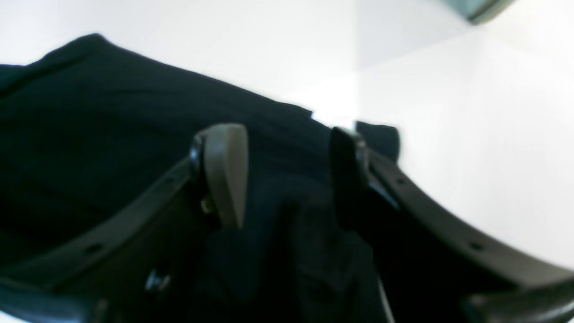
Q: Tell me how far into the scene the point at (228, 111) sits, measured from the camera.
A: 191 mm
Q: Checking: how far is the point at (473, 62) from my camera right now?
A: 259 mm
Q: What depth would a depth sensor at the camera report for the point at (127, 137)?
A: 172 mm
Q: Length of the straight line joining the point at (556, 132) and the point at (106, 99)?
A: 422 mm
Q: How far away does the point at (106, 99) sit from the point where this was shot?
A: 173 mm
Q: How far is the point at (559, 226) from the point at (473, 62)?
A: 182 mm
Q: how far the point at (228, 111) from the point at (127, 137)
A: 73 mm
Q: From this vantage point, how far off is the point at (556, 132)?
A: 256 mm
